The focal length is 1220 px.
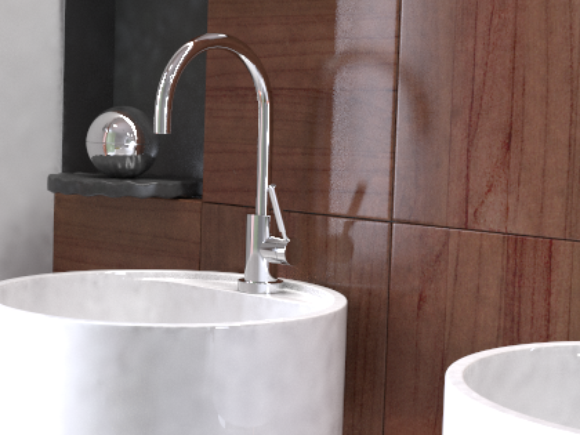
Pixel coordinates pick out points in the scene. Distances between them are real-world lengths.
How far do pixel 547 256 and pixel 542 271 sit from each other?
2 centimetres

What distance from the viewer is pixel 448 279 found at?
4.55ft

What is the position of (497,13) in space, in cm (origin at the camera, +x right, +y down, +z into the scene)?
(23, -22, 133)

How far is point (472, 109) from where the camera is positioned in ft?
4.45

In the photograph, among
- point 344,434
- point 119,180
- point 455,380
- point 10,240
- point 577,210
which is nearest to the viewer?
point 455,380

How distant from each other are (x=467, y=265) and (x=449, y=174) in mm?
105

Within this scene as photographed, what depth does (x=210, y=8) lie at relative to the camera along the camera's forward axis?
1618mm

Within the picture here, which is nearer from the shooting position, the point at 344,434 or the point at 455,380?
the point at 455,380

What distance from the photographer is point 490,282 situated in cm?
135

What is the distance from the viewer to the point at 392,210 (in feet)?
4.71

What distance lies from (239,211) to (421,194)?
291mm

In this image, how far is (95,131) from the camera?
169 cm

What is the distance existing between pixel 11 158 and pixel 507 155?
787 mm

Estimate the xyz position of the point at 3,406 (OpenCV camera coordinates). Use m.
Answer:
(-0.29, 0.19, 1.26)

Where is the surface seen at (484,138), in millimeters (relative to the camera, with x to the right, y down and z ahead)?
(215, -87, 1348)

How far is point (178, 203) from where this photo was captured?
5.49ft

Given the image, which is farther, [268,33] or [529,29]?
[268,33]

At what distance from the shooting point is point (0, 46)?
176 cm

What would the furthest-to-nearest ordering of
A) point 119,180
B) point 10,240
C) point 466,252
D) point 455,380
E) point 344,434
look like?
point 10,240, point 119,180, point 344,434, point 466,252, point 455,380

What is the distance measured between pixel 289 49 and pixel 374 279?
311mm

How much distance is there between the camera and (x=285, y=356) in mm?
1245

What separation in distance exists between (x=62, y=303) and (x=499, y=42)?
24.6 inches

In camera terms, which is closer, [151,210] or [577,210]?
[577,210]
